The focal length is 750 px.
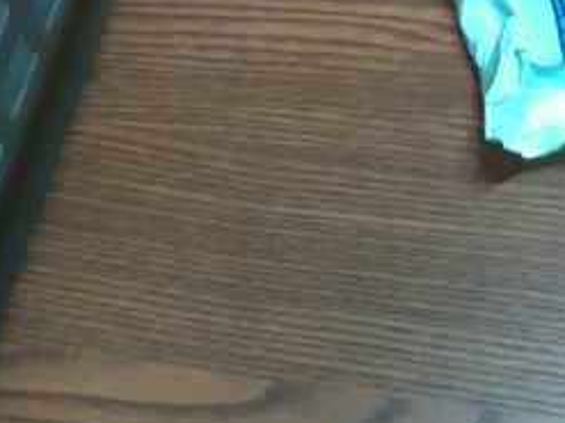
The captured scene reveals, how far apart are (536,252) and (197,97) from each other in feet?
0.482

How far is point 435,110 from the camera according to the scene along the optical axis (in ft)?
0.921

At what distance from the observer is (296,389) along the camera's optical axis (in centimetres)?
24.2

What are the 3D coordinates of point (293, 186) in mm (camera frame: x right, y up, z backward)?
(5, 9, -279)

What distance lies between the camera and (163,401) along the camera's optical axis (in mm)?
251

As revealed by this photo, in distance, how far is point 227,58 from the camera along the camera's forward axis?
12.40 inches

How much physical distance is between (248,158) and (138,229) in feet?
0.158

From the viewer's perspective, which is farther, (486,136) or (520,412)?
(486,136)

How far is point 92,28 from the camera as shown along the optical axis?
32.8 centimetres

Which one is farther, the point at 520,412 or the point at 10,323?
the point at 10,323

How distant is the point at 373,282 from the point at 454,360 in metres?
0.039

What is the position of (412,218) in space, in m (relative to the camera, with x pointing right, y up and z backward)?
(0.047, -0.002, -0.261)

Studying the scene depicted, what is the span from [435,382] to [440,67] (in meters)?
0.126

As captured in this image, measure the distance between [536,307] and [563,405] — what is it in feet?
0.112

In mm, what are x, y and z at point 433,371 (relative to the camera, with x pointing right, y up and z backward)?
(49, -52, -234)

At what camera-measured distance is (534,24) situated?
0.254m

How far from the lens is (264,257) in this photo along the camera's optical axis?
0.268 m

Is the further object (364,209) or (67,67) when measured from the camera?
(67,67)

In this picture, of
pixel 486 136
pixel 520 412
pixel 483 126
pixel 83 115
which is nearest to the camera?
pixel 520 412

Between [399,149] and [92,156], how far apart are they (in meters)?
0.120

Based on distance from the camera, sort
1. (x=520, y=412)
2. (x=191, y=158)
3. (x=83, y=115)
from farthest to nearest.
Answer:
(x=83, y=115) > (x=191, y=158) > (x=520, y=412)

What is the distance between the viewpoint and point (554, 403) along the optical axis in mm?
219

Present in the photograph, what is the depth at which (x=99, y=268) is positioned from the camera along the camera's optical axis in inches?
11.06
